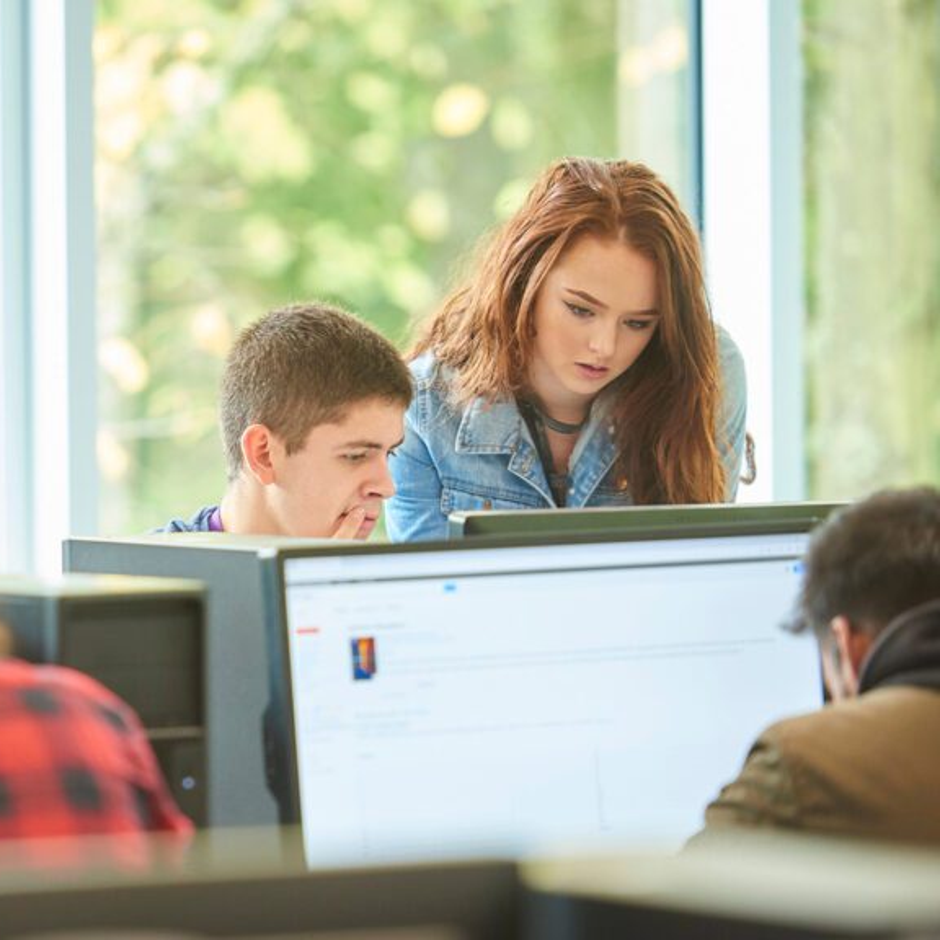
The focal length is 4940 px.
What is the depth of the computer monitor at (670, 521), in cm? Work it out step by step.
Edge pixels: (449, 526), (831, 514)
Physical size ≈ 32.3 cm
Size in the image = √((831 - 449)² + (526 - 514)²) = 382 px
Distance = focal length × physical size / size in the image = 4940 × 32.3 / 382 = 417.7 cm
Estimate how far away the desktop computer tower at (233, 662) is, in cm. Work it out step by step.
Edge pixels: (212, 535), (212, 827)
Physical size ≈ 23.8 cm
Size in the image = 827 - 535 = 292 px
Distance = focal length × physical size / size in the image = 4940 × 23.8 / 292 = 402.6 cm
